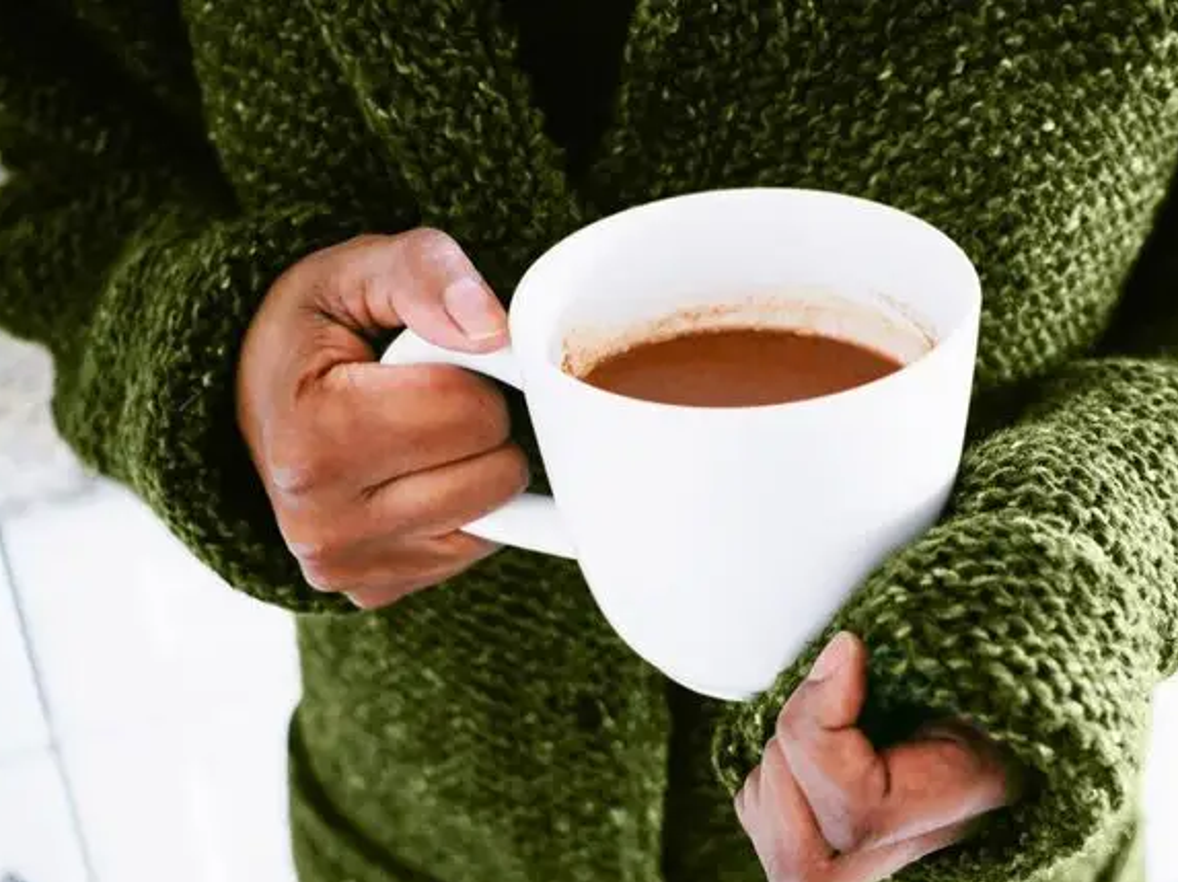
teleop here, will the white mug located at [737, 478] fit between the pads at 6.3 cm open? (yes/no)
no
